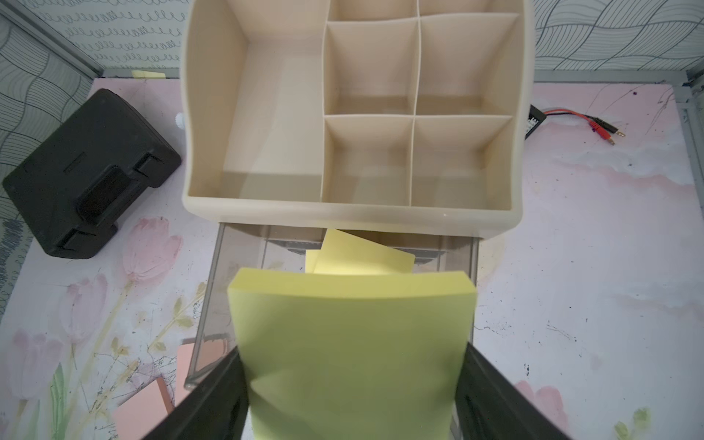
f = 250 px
distance camera to the small yellow scrap at column 148, row 73 (cm) ... 53.8
est. distance the point at column 363, row 388 to the small yellow scrap at column 148, row 73 (cm) ... 72.2
the point at column 156, row 253 range from camera (cm) ... 42.7
measured distance the point at column 156, row 253 to the point at column 637, row 82 (cm) ... 86.0
distant one of the point at column 518, row 56, the point at column 363, row 388 ... point at column 518, row 56
the point at column 442, row 21 distance from viewpoint (cm) ... 14.1
the point at column 195, row 170 camera depth (cm) ... 15.9
